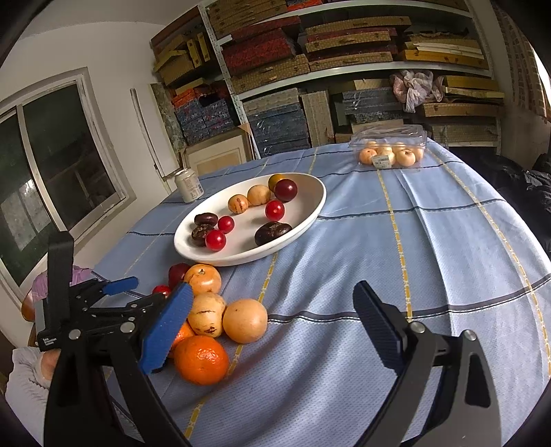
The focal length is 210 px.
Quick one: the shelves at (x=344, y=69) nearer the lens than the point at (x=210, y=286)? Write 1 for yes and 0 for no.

0

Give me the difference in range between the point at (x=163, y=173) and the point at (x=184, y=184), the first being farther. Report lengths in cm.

Along the optical axis, the point at (x=163, y=173) is offset behind the point at (x=184, y=184) by 96.0cm.

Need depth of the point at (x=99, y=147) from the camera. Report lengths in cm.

In this image, the depth of the point at (x=99, y=147) is roughly 103.9cm.

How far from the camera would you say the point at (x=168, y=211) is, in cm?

By my estimate, the point at (x=168, y=211) is 55.2cm from the camera.

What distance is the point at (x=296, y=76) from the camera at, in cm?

In camera coordinates, the point at (x=296, y=76) has a depth of 106.0cm.

